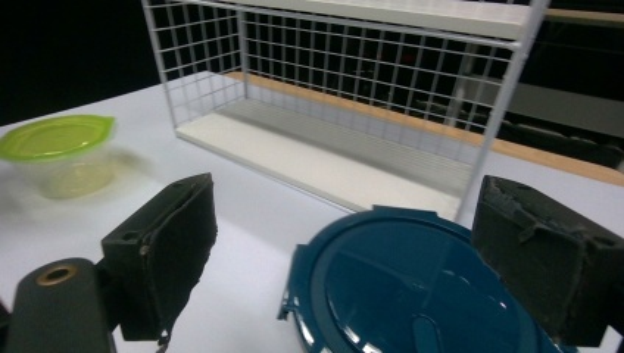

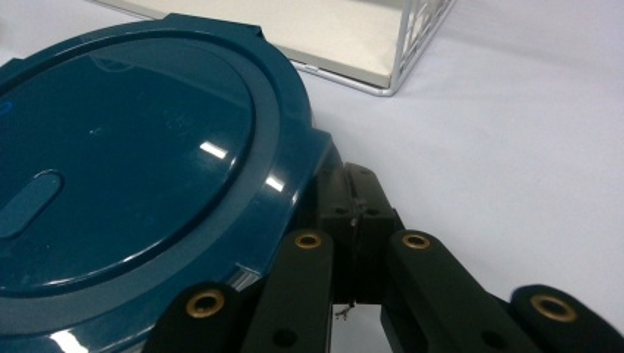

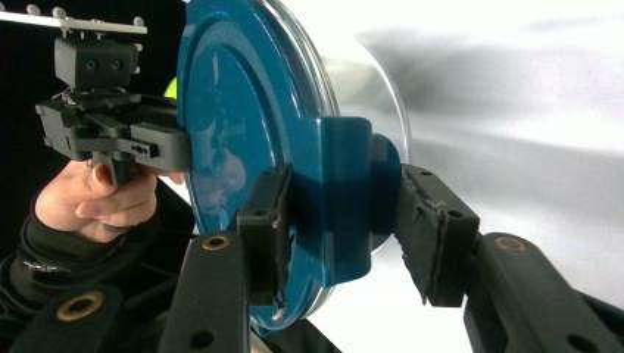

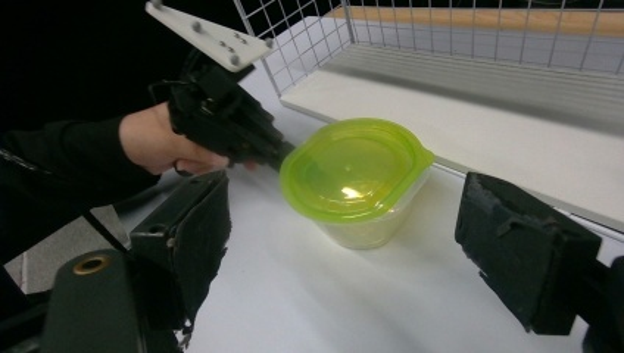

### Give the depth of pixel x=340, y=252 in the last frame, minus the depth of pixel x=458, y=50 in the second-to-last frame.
7.0 cm.

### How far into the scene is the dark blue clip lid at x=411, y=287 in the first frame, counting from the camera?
About 19.5 cm.

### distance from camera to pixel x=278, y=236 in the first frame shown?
About 31.5 cm.

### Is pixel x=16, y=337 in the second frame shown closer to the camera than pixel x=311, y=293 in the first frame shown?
Yep.

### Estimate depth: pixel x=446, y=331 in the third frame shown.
About 16.8 cm.

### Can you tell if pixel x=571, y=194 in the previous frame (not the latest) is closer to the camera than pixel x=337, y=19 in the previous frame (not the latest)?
Yep.

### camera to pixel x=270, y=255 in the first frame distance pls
About 29.4 cm.

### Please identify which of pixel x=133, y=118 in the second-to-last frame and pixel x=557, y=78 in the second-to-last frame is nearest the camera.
Pixel x=557, y=78 in the second-to-last frame.

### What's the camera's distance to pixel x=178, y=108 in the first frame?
About 56.9 cm.

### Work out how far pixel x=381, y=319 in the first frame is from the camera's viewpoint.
About 17.7 cm.

